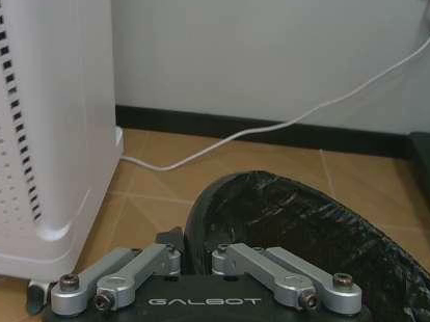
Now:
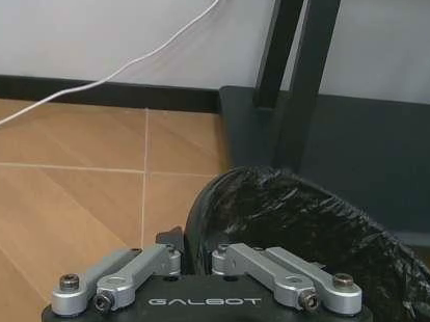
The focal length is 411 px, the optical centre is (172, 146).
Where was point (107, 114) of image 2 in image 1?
[284, 154]
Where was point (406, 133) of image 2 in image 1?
out of view
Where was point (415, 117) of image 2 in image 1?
out of view
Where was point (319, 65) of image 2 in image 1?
out of view
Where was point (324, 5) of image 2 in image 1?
out of view
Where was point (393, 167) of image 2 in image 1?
out of view
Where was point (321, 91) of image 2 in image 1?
out of view
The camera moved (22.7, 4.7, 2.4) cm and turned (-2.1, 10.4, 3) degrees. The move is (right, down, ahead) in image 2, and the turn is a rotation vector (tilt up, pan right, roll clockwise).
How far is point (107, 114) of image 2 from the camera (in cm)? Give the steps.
Match in image 1: (284, 154)
Lens distortion: small
Corrected for the turn = (284, 154) rotated by (2.1, -10.4, -3) degrees = (207, 135)
Parallax in x = 207 - 107 = 100 px
Pixels from centre = 207 - 172 = 35 px
Depth = (focal length · move right - pixels from centre · move ahead) / parallax = (411 · 22.7 - 35 · 2.4) / 100 = (9329.7 - 84) / 100 = 9245.7 / 100 = 92.5 cm
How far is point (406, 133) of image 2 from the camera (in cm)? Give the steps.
Match in image 1: out of view, so can't triangulate
Depth by eye ≈ 81.5 cm
